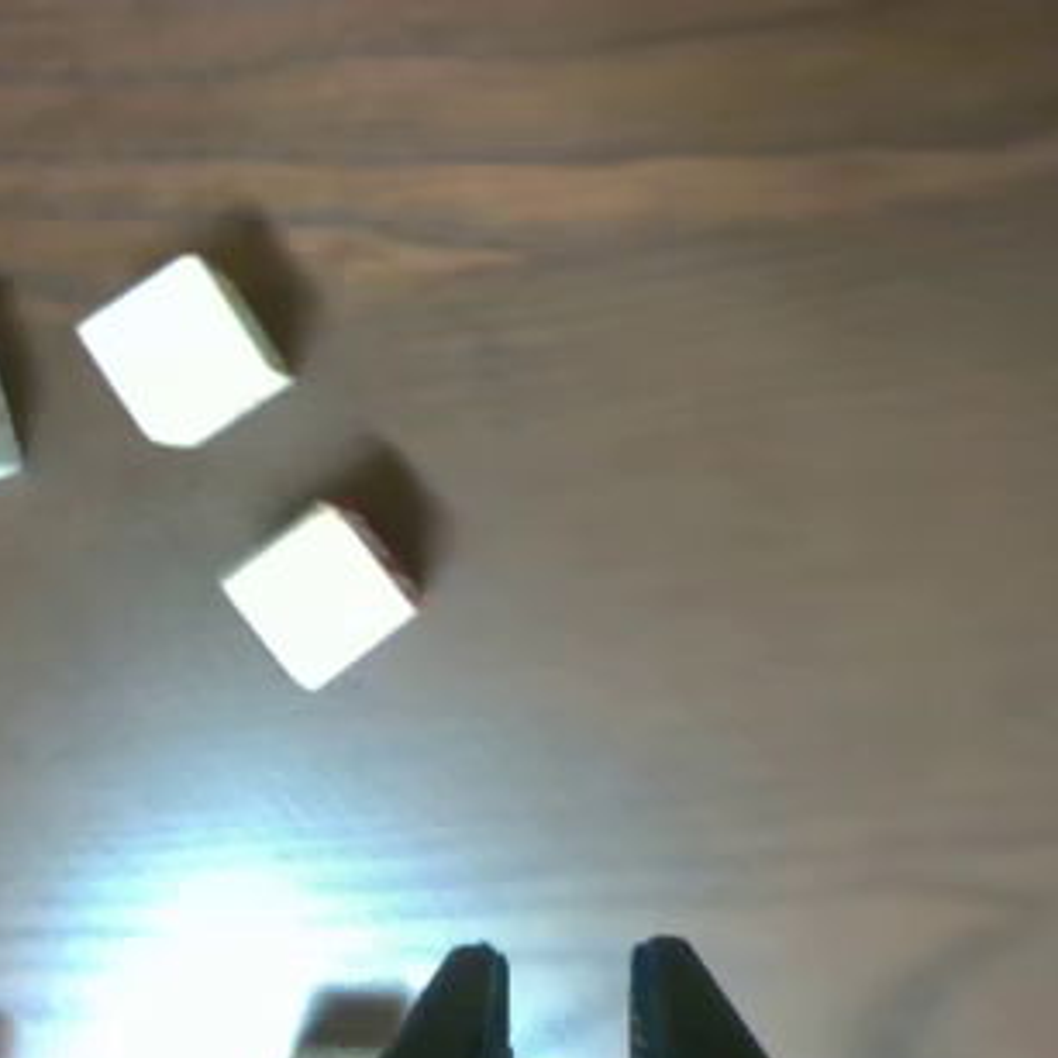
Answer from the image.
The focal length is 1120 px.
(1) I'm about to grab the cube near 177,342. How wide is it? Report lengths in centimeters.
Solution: 3.4 centimetres.
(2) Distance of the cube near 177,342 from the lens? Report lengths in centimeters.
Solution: 24.1 centimetres.
